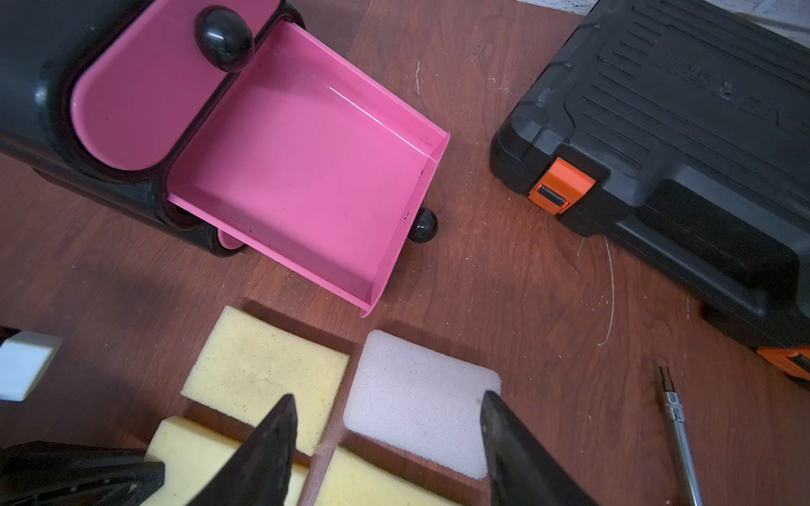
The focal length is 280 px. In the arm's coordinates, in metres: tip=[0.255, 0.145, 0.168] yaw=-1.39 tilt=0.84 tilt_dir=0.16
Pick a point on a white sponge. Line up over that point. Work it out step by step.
White sponge: pixel (421, 395)
Spot straight below the gripper: (387, 387)
Offset right in the picture ≈ 0.027 m
Offset up in the picture ≈ -0.005 m
Picture right, in the arm's axes = (cos(yaw), sin(yaw)) = (cos(-1.39), sin(-1.39)) = (0.180, -0.984)
Picture up, in the arm's axes = (-sin(yaw), cos(yaw)) = (0.984, 0.180)
Move = offset right × picture right + offset up × picture up = 0.027 × (0.180, -0.984) + (-0.005) × (0.984, 0.180) = (0.000, -0.027) m
Target = tip + move = (0.255, 0.145) + (0.000, -0.027) = (0.255, 0.118) m
Length of the move = √(0.000² + (-0.027)²) = 0.027 m
Already lined up (within 0.02 m)? 0.027 ≥ 0.02, so no
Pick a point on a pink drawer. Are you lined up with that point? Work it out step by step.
Pink drawer: pixel (298, 167)
Spot straight below the gripper: (387, 387)
Offset right in the picture ≈ -0.078 m
Offset up in the picture ≈ 0.160 m
Picture right, in the arm's axes = (cos(yaw), sin(yaw)) = (cos(-1.39), sin(-1.39)) = (0.180, -0.984)
Picture up, in the arm's axes = (-sin(yaw), cos(yaw)) = (0.984, 0.180)
Move = offset right × picture right + offset up × picture up = -0.078 × (0.180, -0.984) + 0.160 × (0.984, 0.180) = (0.143, 0.106) m
Target = tip + move = (0.255, 0.145) + (0.143, 0.106) = (0.398, 0.251) m
Length of the move = √(0.143² + 0.106²) = 0.178 m
Lined up (within 0.02 m)? 0.178 ≥ 0.02, so no
